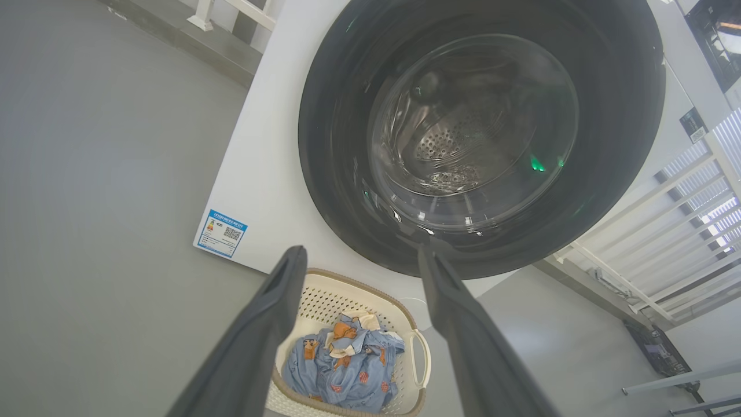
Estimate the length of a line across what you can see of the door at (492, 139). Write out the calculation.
True span: about 45.8 cm
Edge pixels: (298, 139), (653, 139)
Span in the image = 653 - 298 = 355 px
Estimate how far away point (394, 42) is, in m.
0.31
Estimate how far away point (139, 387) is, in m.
0.37
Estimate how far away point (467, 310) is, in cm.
8.1
